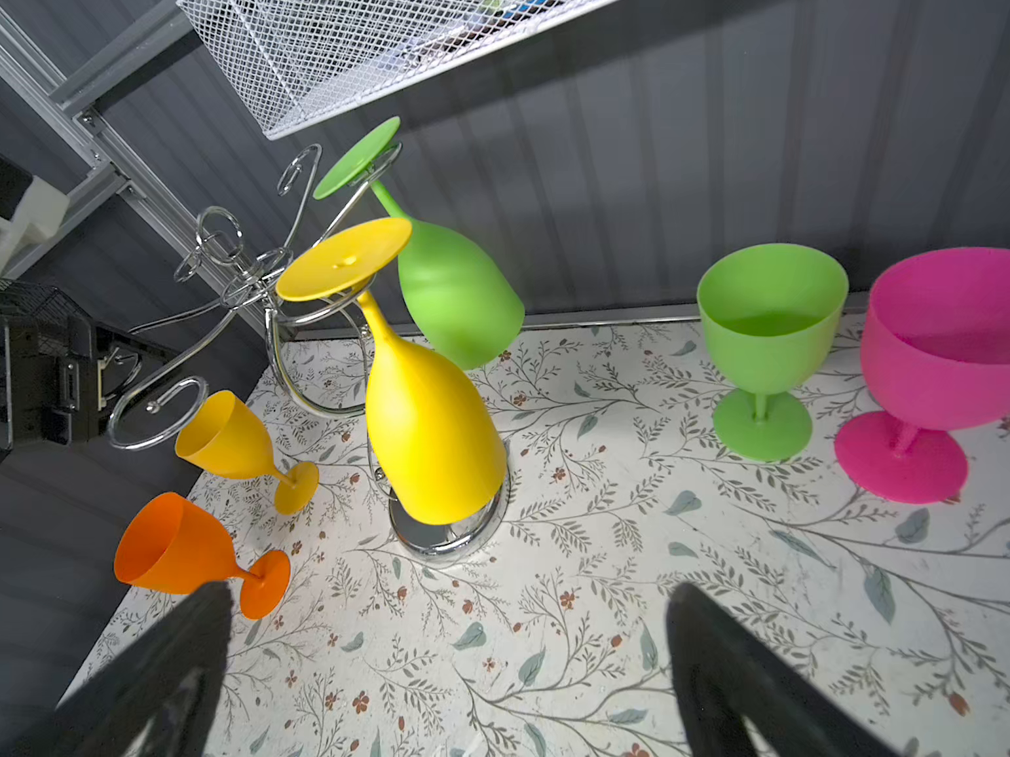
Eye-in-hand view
In the real world, the longest dimension of the squat green plastic goblet at (775, 289) is about 0.185 m.
Along the camera's viewing axis, the pink plastic goblet at (971, 338) is 0.278 m out.
Relative to the camera, the squat green plastic goblet at (775, 289) sits at a depth of 0.334 m.
